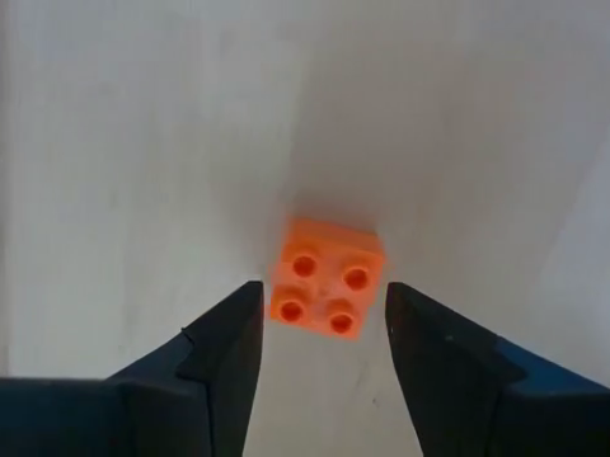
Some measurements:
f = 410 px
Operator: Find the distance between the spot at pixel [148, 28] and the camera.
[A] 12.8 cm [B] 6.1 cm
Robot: A
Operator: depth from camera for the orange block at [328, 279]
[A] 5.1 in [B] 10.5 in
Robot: A
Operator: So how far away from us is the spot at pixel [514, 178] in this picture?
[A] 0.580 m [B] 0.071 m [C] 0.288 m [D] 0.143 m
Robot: D
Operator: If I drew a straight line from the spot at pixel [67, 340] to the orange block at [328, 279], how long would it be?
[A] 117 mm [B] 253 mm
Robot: A
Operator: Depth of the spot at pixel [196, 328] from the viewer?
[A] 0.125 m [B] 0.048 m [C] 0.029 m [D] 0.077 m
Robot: D
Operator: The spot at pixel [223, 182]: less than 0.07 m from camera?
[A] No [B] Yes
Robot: A
